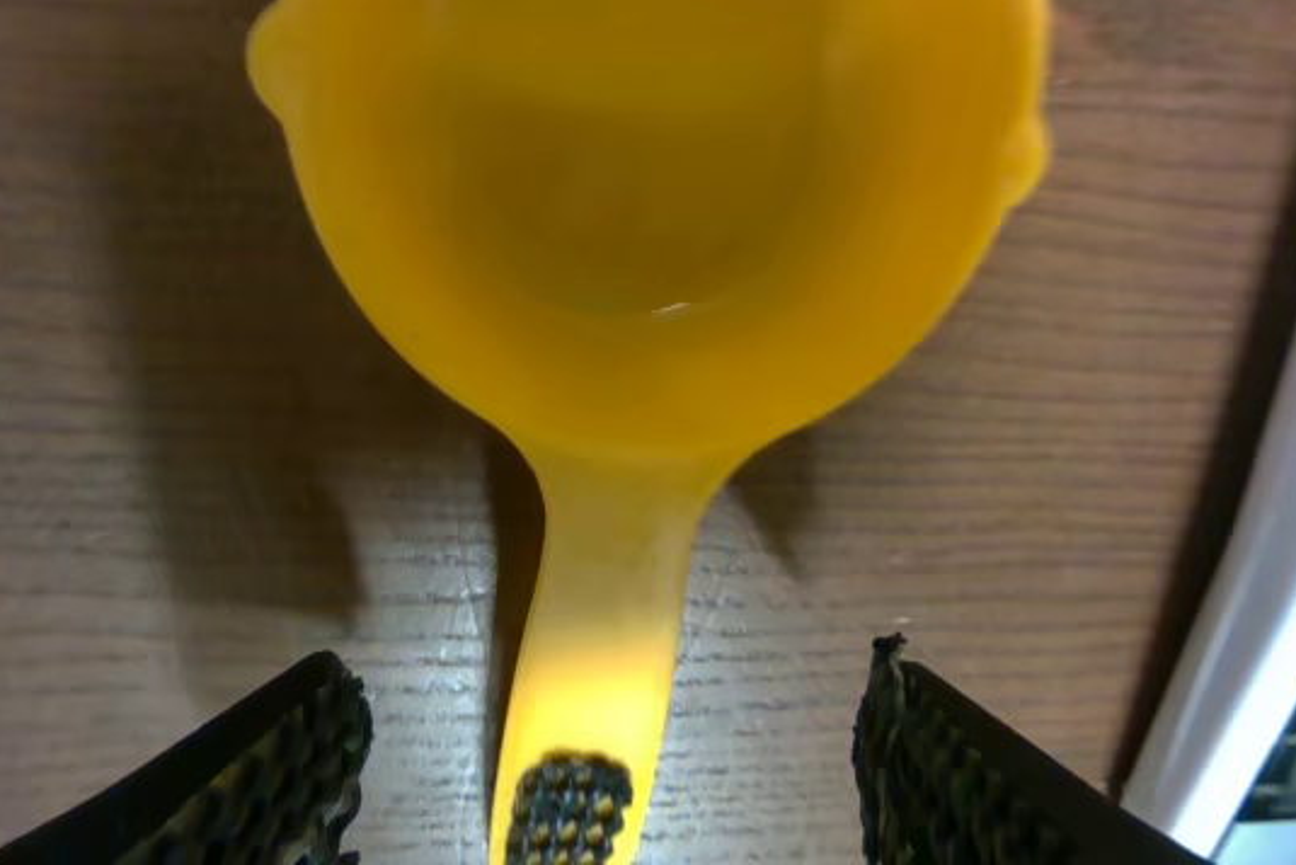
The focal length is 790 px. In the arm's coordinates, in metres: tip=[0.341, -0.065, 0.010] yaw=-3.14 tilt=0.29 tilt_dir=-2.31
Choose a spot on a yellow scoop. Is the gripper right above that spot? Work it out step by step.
Yellow scoop: pixel (664, 195)
Going straight down, the gripper lands at: (605, 693)
Offset right in the image ≈ 0.009 m
Offset up in the image ≈ 0.060 m
Image right, in the arm's axes = (cos(yaw), sin(yaw)) = (cos(-3.14), sin(-3.14)) = (-1.000, -0.002)
Image up, in the arm's axes = (-sin(yaw), cos(yaw)) = (0.002, -1.000)
Move = offset right · image right + offset up · image up = 0.009 · (-1.000, -0.002) + 0.060 · (0.002, -1.000) = (-0.009, -0.060) m
Target = tip + move = (0.341, -0.065) + (-0.009, -0.060) = (0.332, -0.125) m
Distance to move = √((-0.009)² + (-0.060)²) = 0.061 m
Lined up (within 0.02 m)? 0.061 ≥ 0.02, so no
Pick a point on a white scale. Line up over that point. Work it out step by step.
White scale: pixel (1260, 769)
Going straight down, the gripper lands at: (605, 693)
Offset right in the image ≈ 0.103 m
Offset up in the image ≈ -0.023 m
Image right, in the arm's axes = (cos(yaw), sin(yaw)) = (cos(-3.14), sin(-3.14)) = (-1.000, -0.002)
Image up, in the arm's axes = (-sin(yaw), cos(yaw)) = (0.002, -1.000)
Move = offset right · image right + offset up · image up = 0.103 · (-1.000, -0.002) + (-0.023) · (0.002, -1.000) = (-0.103, 0.023) m
Target = tip + move = (0.341, -0.065) + (-0.103, 0.023) = (0.238, -0.042) m
Distance to move = √((-0.103)² + 0.023²) = 0.106 m
Lined up before the move (within 0.02 m)? 0.106 ≥ 0.02, so no
